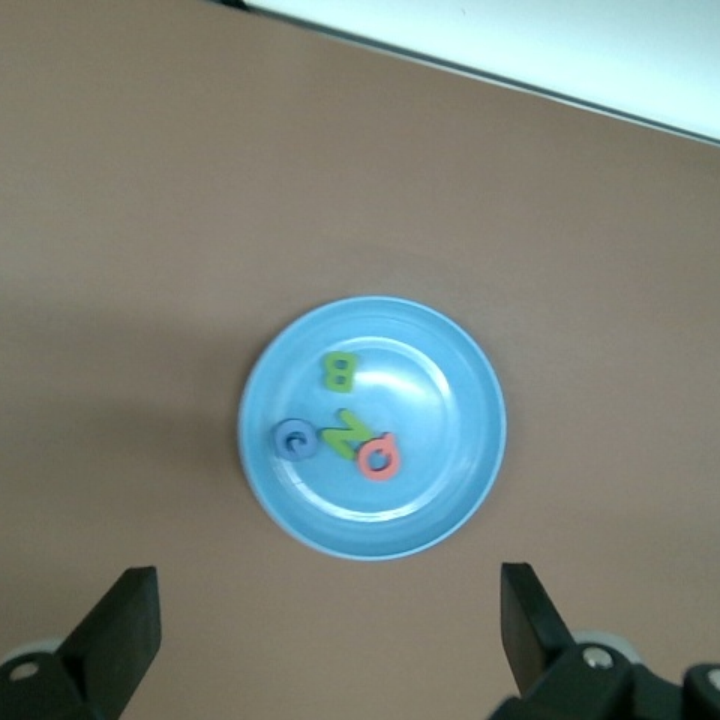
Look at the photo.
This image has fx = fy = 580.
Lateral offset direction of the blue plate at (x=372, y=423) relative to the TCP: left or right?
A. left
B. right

B

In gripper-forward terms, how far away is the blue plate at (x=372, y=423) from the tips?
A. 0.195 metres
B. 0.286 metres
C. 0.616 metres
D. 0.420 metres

B

